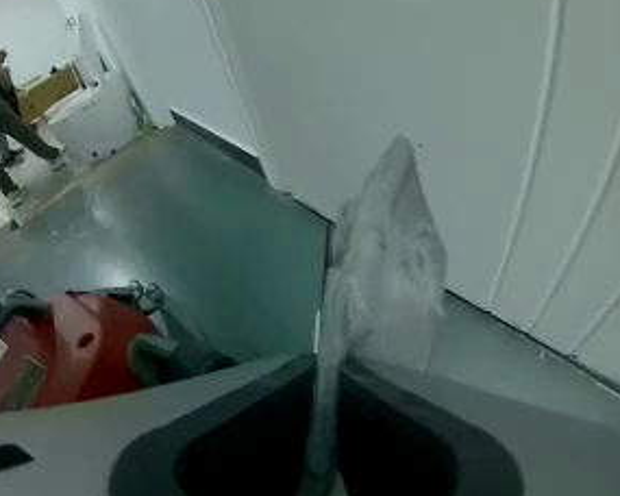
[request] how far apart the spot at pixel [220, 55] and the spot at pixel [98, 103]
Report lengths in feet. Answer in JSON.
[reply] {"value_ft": 6.3}
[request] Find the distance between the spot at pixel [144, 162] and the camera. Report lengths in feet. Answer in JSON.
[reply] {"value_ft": 4.4}
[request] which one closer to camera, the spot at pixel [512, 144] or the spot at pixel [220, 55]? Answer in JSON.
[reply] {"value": "spot at pixel [512, 144]"}
